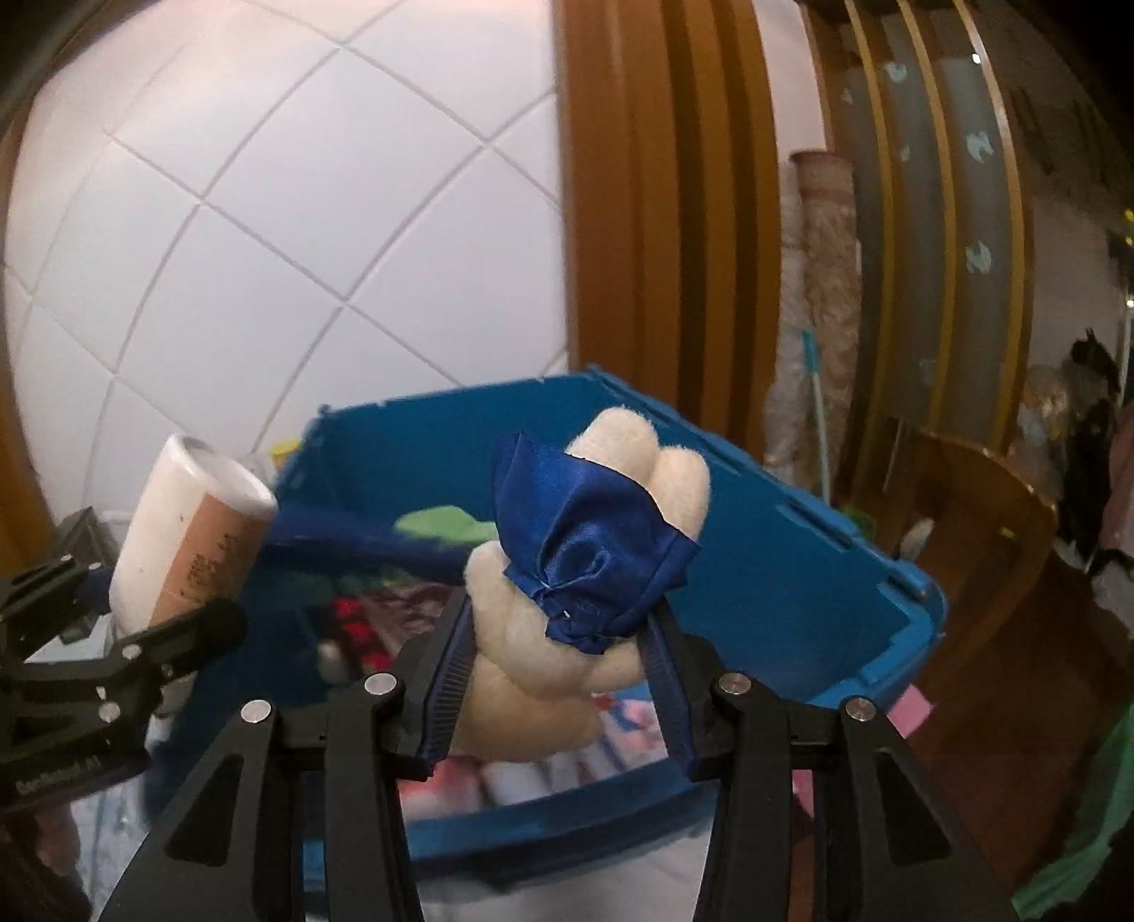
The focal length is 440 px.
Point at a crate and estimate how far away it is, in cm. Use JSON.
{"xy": [794, 568], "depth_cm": 27.1}
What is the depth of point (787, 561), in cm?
27.8
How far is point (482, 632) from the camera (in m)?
0.10
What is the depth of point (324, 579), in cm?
32.4
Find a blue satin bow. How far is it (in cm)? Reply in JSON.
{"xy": [589, 554], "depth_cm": 9.4}
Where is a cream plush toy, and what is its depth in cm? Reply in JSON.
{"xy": [539, 667], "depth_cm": 10.0}
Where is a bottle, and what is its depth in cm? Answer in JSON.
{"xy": [192, 540], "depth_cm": 9.6}
